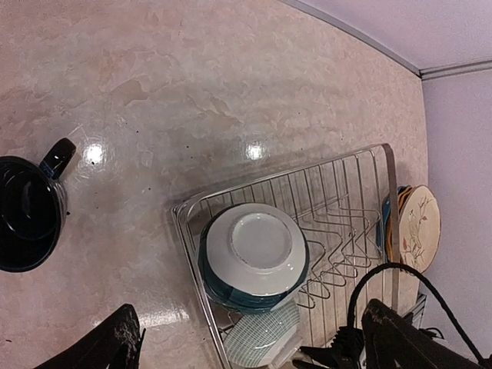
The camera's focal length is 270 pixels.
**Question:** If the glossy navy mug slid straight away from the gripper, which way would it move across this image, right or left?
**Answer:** Left

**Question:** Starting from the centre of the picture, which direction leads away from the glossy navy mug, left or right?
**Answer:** Right

